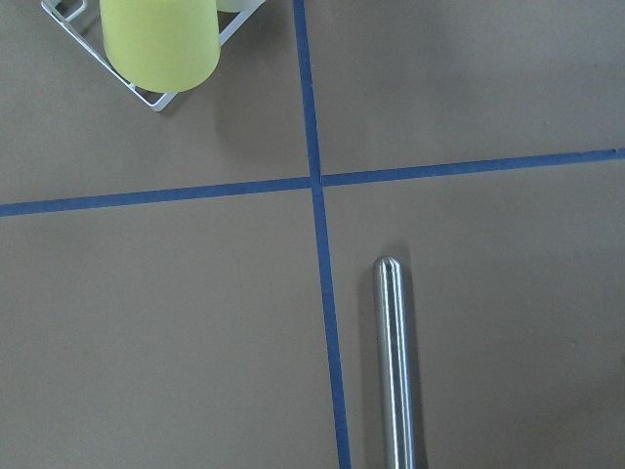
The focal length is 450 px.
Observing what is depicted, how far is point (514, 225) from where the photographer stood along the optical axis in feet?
1.292

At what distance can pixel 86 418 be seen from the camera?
37.3cm

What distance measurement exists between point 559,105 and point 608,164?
0.225ft

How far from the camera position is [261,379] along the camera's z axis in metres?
0.379

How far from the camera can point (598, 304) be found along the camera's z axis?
39.2cm

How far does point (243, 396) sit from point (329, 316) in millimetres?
97

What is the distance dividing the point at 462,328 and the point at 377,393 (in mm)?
91

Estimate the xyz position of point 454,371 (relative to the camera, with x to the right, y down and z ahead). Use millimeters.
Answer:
(120, 114, 385)

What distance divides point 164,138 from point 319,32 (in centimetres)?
16.3

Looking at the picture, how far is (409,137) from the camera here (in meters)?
0.395

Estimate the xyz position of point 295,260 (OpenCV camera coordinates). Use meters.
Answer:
(-0.015, 0.020, 0.386)

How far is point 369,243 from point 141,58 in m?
0.222

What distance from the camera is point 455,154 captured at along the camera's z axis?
39.6 centimetres

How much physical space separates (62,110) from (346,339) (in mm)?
310

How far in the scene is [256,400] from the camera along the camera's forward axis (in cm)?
37.8

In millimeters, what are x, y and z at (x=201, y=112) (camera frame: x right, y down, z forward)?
(-96, -107, 390)

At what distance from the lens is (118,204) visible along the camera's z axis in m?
0.384

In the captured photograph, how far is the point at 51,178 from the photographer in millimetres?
383
